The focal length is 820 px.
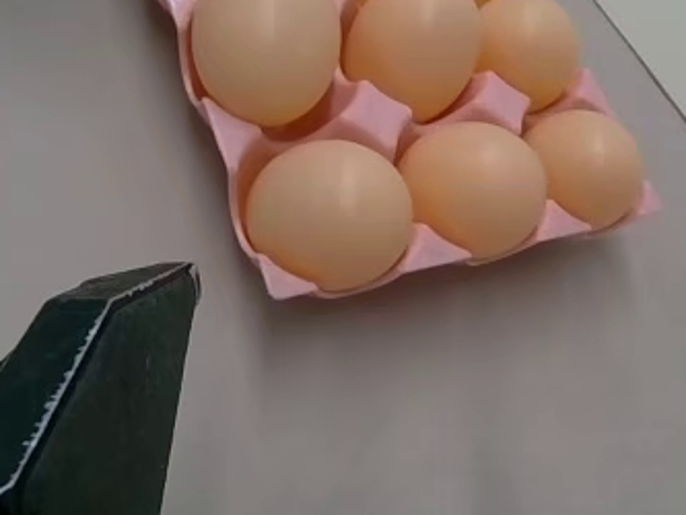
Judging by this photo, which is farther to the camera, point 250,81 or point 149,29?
point 149,29

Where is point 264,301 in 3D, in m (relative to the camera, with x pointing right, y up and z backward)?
(-0.021, -0.012, -0.222)

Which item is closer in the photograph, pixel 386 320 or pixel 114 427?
pixel 114 427

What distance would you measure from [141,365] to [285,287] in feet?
0.371

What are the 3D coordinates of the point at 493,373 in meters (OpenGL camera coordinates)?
(0.043, -0.033, -0.229)

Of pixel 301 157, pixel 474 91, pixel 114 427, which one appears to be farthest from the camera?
pixel 474 91

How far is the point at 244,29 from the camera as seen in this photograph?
20.7 centimetres

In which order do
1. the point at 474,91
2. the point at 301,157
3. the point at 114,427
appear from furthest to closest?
1. the point at 474,91
2. the point at 301,157
3. the point at 114,427

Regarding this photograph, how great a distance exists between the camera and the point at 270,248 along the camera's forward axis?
0.202m

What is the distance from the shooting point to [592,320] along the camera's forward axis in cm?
25.0

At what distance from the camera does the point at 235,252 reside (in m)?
0.228

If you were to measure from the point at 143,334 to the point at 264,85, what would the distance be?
0.440 feet

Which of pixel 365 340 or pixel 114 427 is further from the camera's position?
pixel 365 340

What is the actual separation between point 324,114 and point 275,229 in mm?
43

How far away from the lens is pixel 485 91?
0.245m

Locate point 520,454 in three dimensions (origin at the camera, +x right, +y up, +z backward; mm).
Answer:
(48, -53, -217)

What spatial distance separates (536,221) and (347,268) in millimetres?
59

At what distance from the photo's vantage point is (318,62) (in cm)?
21.1

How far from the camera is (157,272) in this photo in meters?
0.095

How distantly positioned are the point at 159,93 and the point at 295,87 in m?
0.061

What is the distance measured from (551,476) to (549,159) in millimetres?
91

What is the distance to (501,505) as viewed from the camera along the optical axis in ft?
0.684

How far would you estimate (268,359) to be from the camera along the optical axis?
0.213 meters
